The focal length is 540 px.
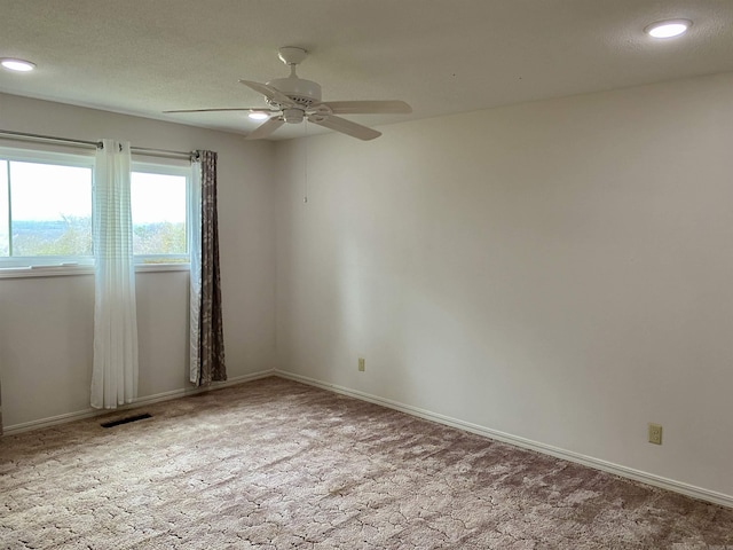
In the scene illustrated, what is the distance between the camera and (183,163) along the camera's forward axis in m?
4.79

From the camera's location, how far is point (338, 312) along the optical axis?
5.05 meters

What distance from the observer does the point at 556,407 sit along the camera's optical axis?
3.63 meters

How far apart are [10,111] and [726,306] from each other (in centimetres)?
471

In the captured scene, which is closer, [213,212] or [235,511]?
[235,511]

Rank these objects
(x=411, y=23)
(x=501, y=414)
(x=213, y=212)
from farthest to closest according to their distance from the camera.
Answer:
(x=213, y=212)
(x=501, y=414)
(x=411, y=23)

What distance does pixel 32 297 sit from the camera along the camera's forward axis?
394 cm

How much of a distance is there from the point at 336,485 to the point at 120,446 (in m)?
1.62

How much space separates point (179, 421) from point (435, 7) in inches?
138

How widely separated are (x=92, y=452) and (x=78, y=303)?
1177mm

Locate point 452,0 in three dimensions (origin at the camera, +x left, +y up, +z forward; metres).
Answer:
(-0.34, 1.06, 2.11)

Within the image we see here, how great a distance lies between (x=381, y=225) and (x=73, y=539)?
3.07m

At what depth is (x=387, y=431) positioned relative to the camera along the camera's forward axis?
159 inches

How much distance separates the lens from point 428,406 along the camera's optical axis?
172 inches

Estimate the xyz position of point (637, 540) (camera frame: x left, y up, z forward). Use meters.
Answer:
(-1.31, -1.28, 2.62)

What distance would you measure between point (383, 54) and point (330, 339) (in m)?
2.98

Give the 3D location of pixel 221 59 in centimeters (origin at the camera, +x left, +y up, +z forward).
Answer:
(77, 114, 287)

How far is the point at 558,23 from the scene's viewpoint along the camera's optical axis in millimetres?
2326

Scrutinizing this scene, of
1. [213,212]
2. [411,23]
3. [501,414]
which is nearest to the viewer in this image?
[411,23]

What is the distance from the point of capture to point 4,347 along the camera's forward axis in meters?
3.83

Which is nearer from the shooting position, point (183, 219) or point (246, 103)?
point (246, 103)

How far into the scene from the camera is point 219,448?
370cm

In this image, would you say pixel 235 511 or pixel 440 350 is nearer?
pixel 235 511
